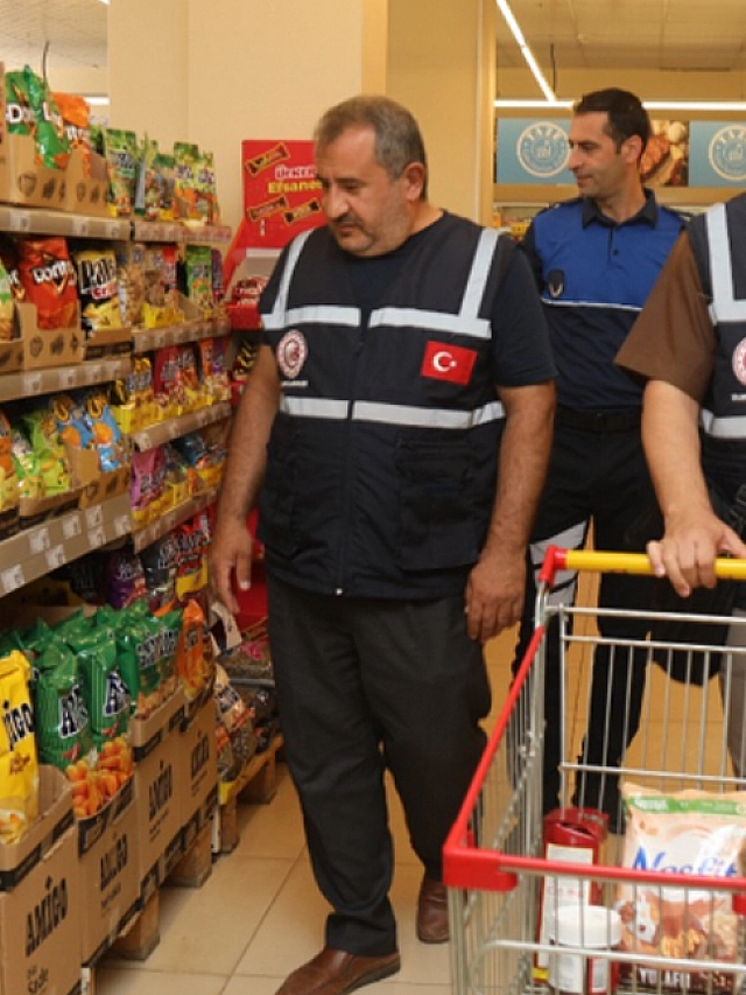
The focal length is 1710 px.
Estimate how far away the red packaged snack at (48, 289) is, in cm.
353.7
